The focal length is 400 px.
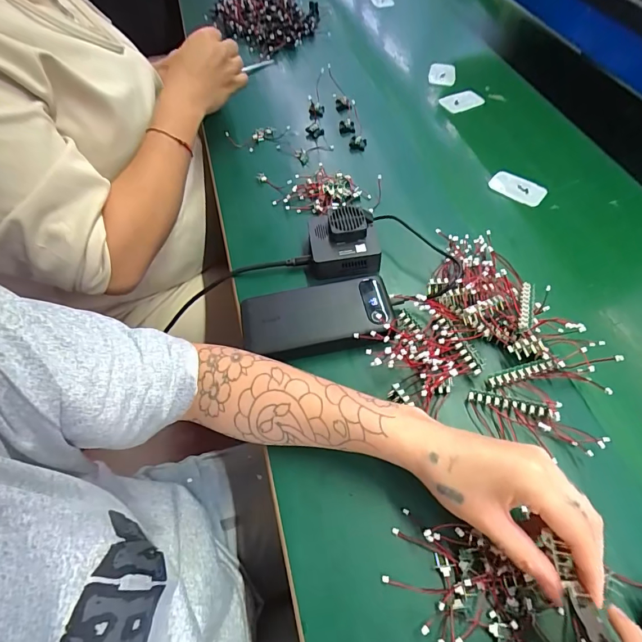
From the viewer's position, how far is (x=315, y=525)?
1.090ft

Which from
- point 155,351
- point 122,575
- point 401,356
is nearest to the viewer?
point 122,575

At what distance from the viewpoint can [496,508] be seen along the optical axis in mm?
262

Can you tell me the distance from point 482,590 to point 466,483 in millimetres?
96

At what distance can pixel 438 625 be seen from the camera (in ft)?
0.95

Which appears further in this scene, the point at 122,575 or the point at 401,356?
the point at 401,356

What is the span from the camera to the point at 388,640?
11.43 inches

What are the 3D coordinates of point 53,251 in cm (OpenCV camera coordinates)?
(-27.9, -7.2, 42.1)

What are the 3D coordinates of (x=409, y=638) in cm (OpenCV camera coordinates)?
(6.3, 22.7, 28.9)

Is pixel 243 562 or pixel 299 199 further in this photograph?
pixel 299 199

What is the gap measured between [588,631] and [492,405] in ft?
0.56

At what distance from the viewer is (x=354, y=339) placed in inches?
15.77

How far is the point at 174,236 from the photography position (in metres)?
0.60

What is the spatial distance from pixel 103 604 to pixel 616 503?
389mm

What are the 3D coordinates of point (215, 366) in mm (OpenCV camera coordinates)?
(-90, 39, 344)

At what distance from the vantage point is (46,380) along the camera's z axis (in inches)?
9.16

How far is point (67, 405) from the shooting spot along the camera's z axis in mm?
248

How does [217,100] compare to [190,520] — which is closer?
[190,520]

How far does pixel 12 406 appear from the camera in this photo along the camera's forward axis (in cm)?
21.9

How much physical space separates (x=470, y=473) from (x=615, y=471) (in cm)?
17.3

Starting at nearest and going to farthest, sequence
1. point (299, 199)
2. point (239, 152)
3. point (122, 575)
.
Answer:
point (122, 575) < point (299, 199) < point (239, 152)

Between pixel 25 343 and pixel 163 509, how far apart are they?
265 millimetres

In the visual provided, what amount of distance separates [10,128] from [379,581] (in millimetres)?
515
